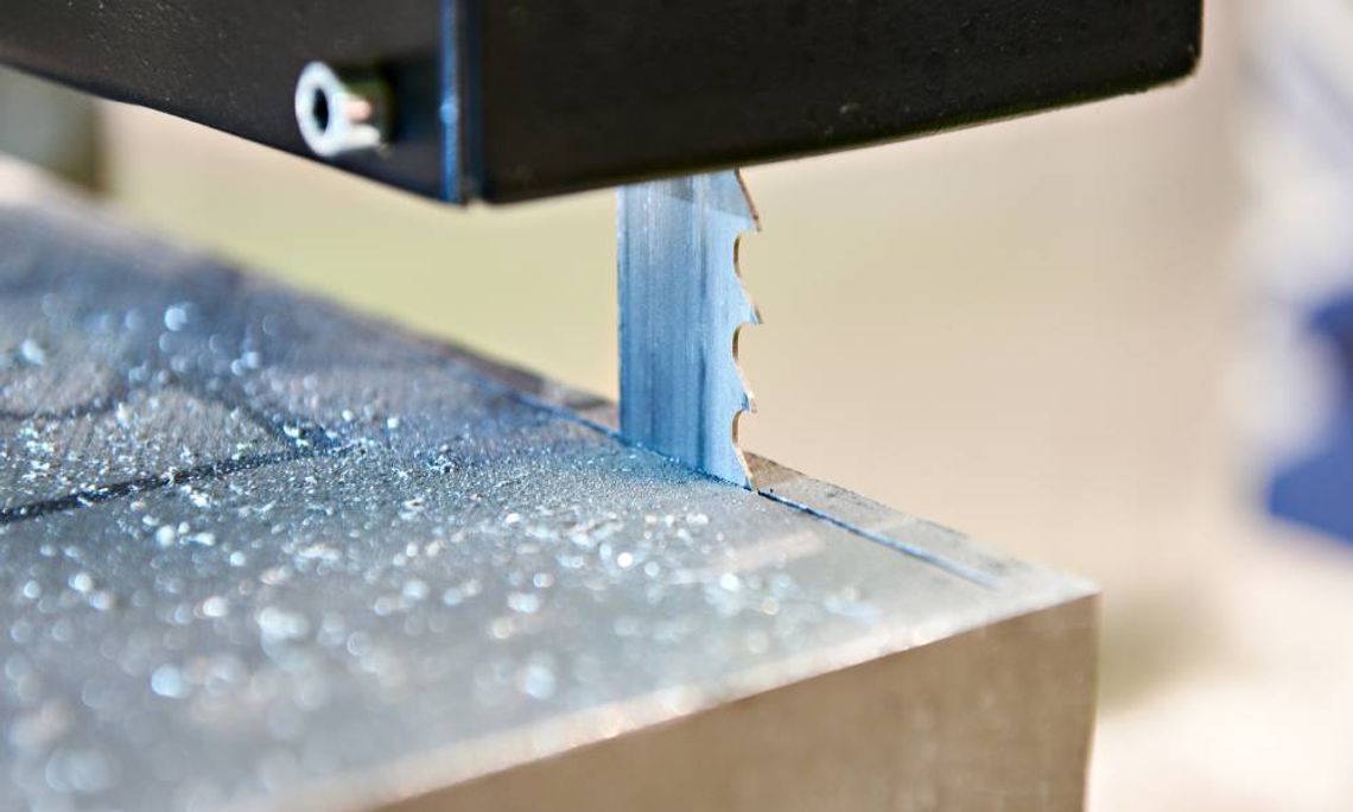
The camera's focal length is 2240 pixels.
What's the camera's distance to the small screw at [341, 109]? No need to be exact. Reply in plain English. In this image, the depth of the small screw at [341, 109] is roughly 47cm.
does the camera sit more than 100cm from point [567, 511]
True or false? False.
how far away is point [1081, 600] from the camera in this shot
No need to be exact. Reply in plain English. The range from the camera to point [1081, 600] is 50cm.
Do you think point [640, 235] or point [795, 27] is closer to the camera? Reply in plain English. In this photo, of point [640, 235] and point [795, 27], the one closer to the camera is point [795, 27].
